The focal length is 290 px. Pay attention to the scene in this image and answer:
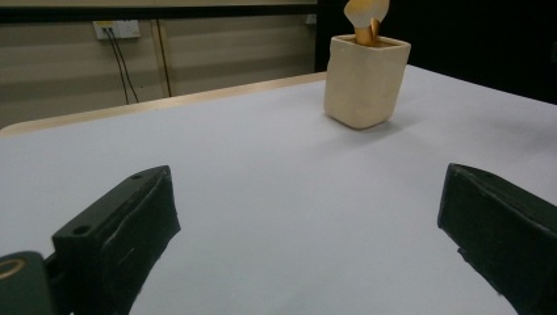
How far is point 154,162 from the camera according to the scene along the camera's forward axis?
30.7cm

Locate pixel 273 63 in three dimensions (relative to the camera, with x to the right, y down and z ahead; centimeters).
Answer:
(-3.1, -59.0, 178.4)

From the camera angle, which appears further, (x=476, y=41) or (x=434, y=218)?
(x=476, y=41)

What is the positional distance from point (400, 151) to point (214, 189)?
225 mm

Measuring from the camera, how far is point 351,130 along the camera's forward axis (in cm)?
38.9

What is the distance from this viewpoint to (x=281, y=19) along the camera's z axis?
5.484 ft

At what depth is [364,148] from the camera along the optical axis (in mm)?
348

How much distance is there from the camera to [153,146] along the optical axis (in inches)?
13.15

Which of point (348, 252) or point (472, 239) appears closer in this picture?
point (472, 239)

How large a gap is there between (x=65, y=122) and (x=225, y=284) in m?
0.394

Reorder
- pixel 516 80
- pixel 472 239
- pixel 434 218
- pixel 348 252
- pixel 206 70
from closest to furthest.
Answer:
pixel 472 239
pixel 348 252
pixel 434 218
pixel 516 80
pixel 206 70

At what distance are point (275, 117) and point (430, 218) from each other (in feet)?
0.794

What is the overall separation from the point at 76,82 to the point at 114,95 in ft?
0.504

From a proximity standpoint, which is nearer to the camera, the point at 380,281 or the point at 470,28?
the point at 380,281

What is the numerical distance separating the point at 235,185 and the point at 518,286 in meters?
0.238

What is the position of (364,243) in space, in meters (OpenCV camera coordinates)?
(0.068, 0.068, 0.225)

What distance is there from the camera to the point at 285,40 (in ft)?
5.754

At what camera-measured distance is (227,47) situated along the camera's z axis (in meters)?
1.564

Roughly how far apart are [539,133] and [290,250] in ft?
1.385

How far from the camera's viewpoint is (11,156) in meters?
0.305

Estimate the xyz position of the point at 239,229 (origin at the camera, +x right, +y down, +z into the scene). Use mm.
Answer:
(-32, 58, 233)

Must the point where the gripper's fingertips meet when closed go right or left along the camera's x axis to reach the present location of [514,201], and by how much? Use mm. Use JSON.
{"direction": "right", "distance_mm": 42}

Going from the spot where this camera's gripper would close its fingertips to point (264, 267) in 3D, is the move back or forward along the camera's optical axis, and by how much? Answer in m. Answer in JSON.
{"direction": "forward", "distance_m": 0.090}

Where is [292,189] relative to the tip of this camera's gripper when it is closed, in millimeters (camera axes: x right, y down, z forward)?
(3, 23, 165)

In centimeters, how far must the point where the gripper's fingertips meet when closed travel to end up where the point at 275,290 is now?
11.1

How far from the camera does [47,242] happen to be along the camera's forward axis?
0.213 metres

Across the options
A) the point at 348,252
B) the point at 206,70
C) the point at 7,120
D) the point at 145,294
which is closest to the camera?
the point at 145,294
